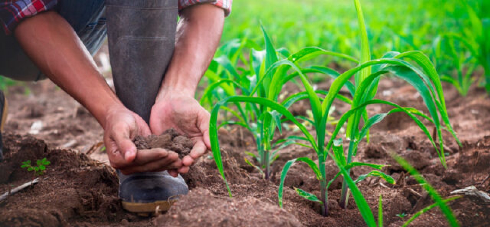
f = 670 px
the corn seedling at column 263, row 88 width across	26.6 cm
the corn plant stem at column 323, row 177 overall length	14.0 cm
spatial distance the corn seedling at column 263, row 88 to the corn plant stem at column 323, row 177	23.0 cm
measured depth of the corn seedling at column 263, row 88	119.9 cm
